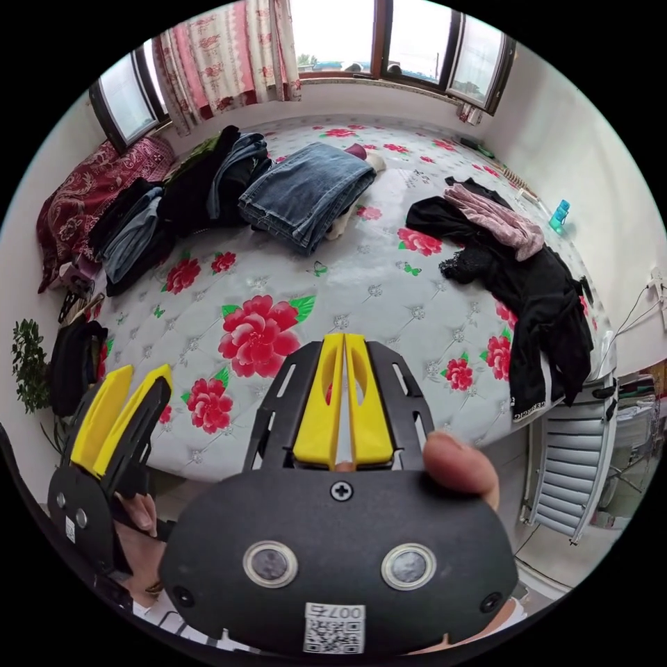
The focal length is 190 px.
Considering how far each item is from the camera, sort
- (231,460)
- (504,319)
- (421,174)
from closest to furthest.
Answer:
1. (231,460)
2. (504,319)
3. (421,174)

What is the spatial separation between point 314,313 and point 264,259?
26.4 centimetres

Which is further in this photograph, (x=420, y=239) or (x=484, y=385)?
(x=420, y=239)

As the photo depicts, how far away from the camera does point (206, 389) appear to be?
464 millimetres

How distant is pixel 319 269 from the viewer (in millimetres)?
561

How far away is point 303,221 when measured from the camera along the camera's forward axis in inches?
19.97

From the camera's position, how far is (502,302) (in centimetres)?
54.2

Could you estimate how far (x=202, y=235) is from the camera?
2.055 ft

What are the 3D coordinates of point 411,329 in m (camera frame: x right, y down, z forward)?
(0.208, -0.031, 0.507)

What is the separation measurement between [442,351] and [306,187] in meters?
0.616

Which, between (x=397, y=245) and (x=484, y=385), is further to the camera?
(x=397, y=245)

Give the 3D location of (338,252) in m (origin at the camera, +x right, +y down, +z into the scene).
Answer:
(0.011, -0.278, 0.579)

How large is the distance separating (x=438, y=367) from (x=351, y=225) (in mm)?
541

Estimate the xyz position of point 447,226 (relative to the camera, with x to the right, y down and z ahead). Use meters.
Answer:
(0.421, -0.431, 0.589)

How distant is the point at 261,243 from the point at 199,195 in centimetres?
28.6

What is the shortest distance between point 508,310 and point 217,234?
1138 mm

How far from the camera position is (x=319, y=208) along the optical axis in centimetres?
46.7

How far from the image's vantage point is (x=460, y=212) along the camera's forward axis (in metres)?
0.609

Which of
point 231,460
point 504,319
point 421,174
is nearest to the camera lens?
point 231,460

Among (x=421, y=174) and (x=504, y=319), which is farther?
(x=421, y=174)

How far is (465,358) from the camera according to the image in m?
0.486

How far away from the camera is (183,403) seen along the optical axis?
0.451m

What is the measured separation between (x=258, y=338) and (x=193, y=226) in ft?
1.751
